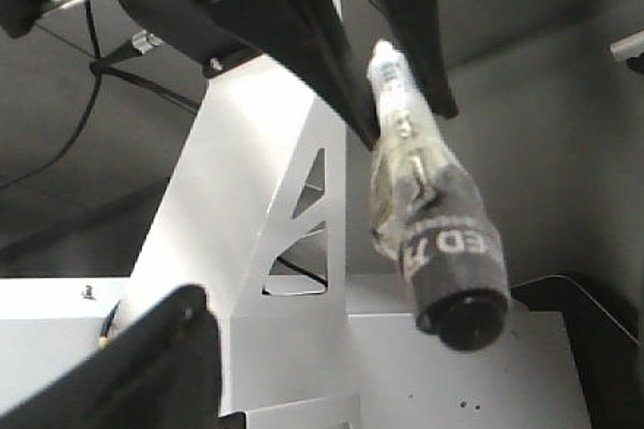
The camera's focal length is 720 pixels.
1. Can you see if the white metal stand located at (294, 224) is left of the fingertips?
Yes
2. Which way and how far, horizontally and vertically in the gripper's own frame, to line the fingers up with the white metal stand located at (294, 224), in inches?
It's 3.8 in left and 6.9 in down.
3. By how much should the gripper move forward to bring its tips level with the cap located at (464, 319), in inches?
Something like 0.4 in.
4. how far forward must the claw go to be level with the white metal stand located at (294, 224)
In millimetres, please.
About 368 mm along the axis.
